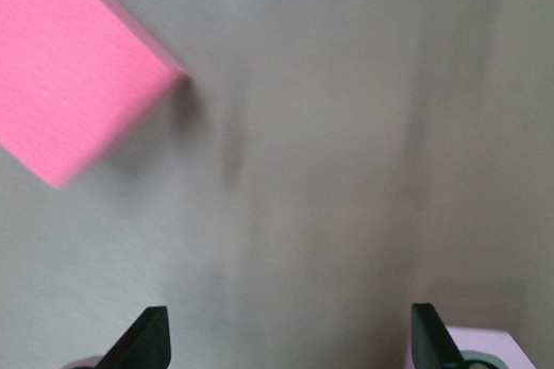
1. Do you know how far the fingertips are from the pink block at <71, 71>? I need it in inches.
I estimate 5 inches.
